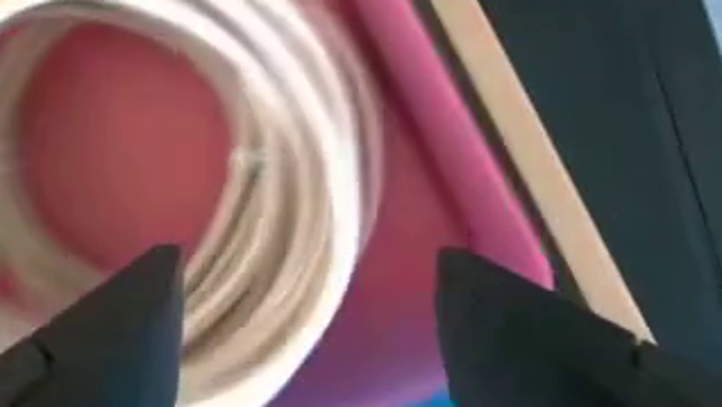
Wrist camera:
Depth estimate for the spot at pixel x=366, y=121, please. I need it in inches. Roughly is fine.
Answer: 9
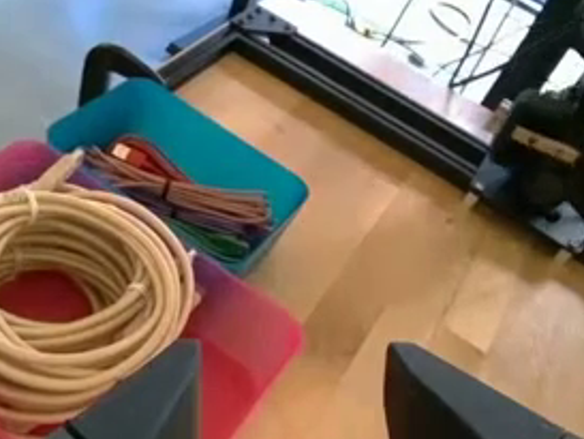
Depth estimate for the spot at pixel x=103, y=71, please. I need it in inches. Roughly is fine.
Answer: 26
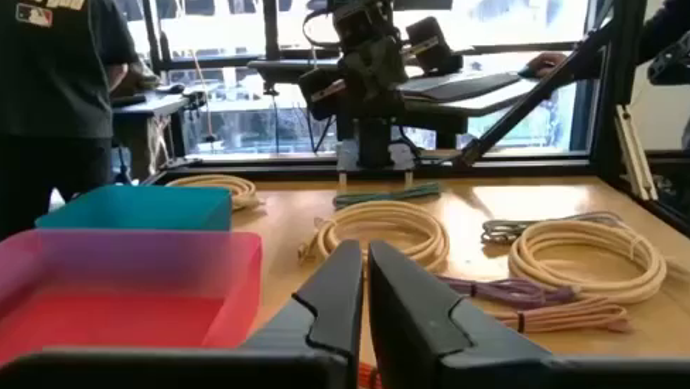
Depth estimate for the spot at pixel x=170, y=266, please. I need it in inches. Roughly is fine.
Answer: 18
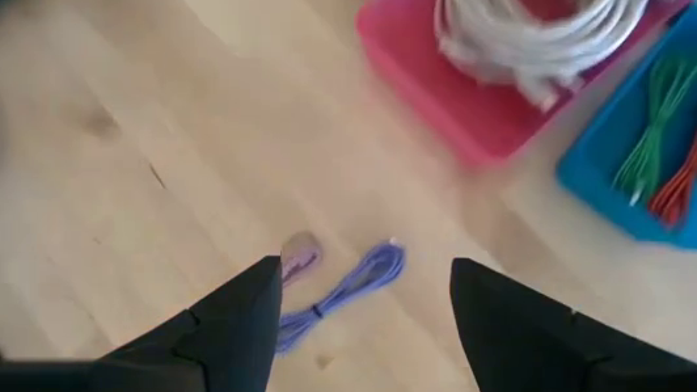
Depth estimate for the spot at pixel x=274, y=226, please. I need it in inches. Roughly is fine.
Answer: 16
